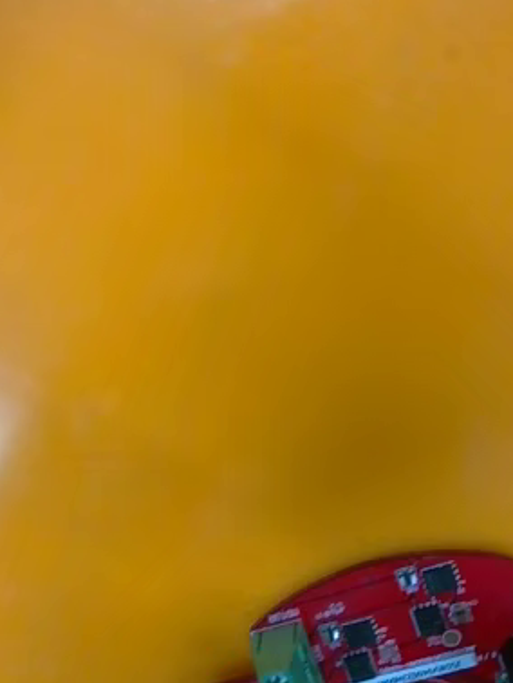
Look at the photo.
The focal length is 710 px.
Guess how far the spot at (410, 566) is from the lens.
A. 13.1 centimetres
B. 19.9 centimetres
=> A. 13.1 centimetres
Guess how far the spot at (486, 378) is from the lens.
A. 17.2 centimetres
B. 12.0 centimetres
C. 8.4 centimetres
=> B. 12.0 centimetres
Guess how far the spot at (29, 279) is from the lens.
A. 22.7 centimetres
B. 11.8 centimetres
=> B. 11.8 centimetres
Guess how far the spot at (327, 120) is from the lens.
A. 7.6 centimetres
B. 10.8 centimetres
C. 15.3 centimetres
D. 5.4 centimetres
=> B. 10.8 centimetres
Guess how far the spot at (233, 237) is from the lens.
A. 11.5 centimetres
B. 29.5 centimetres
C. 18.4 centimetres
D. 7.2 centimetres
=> A. 11.5 centimetres
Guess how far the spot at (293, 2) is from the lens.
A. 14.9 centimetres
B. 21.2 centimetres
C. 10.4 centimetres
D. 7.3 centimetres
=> C. 10.4 centimetres
